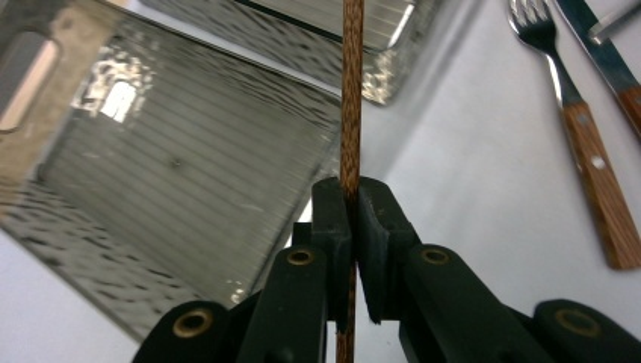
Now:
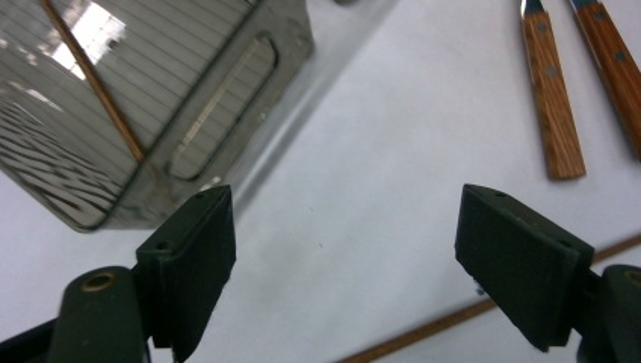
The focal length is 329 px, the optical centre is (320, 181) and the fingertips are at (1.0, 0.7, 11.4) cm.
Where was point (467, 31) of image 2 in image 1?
[506, 121]
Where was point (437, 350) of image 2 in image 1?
out of view
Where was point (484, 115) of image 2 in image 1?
[533, 206]
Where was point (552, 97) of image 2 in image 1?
[603, 189]
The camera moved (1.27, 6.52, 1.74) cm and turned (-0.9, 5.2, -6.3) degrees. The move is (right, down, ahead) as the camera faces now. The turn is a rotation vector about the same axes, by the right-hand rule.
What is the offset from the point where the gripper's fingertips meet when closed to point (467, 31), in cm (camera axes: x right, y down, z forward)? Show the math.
Match in image 1: (506, 121)
Lens distortion: small
Without the rotation = (506, 121) rotated by (0.9, -5.2, 6.3) degrees = (474, 137)
Disparity in y = 137 - 31 = 106 px
Pixels from centre = 137 - 181 = -44 px
Depth = (focal length * move down - pixels from centre * move ahead) / disparity = (329 * 6.52 - (-44) * 1.74) / 106 = (2145.08 - (-76.56)) / 106 = 2221.64 / 106 = 21.0 cm
Right of the camera ~ 9.5 cm
Down from the camera ~ -9.7 cm
Offset = (right, down, depth) - fingertips = (9.5, -9.7, 21.0) - (1.0, 0.7, 11.4) = (8.5, -10.4, 9.6) cm
Between the fingers? no
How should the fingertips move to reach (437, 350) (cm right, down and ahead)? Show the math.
Match in image 1: out of view, so can't triangulate
Depth ~ 17.9 cm
Right of the camera = (x - centre x) * depth / focal length = (437 - 320) * 17.9 / 329 = 6.4 cm
Down from the camera = (y - centre y) * depth / focal length = (350 - 181) * 17.9 / 329 = 9.2 cm
Offset = (right, down, depth) - fingertips = (6.4, 9.2, 17.9) - (1.0, 0.7, 11.4) = (5.4, 8.5, 6.5) cm
Between the fingers? no
